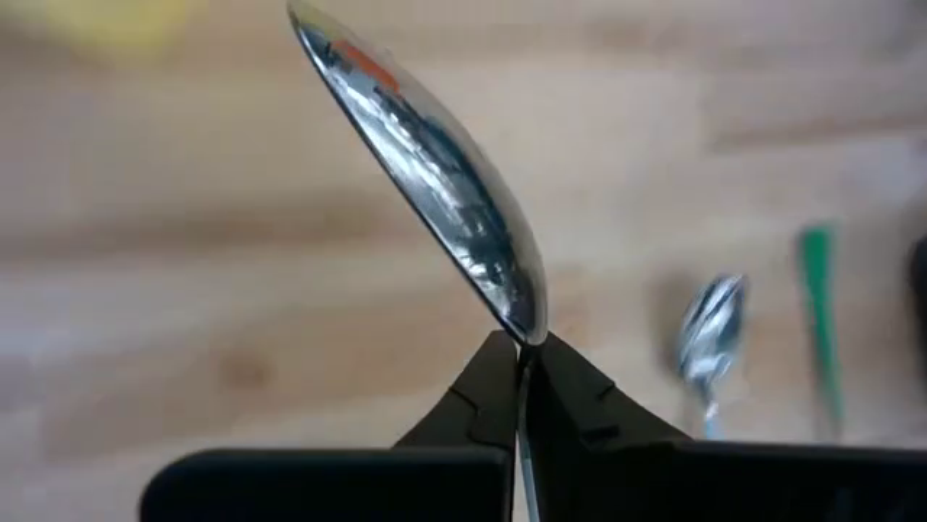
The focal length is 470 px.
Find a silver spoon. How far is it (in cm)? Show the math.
Pixel: (713, 321)
Edge pixels: (678, 346), (735, 359)
Apparent span = √((735 - 678)² + (359 - 346)²) = 58 px
Actual span ≈ 2.8 cm
Depth = focal length · actual span / apparent span = 470 · 2.8 / 58 = 22.7 cm
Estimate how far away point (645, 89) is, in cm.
21.6
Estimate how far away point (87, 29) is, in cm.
15.7
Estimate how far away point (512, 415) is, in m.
0.067
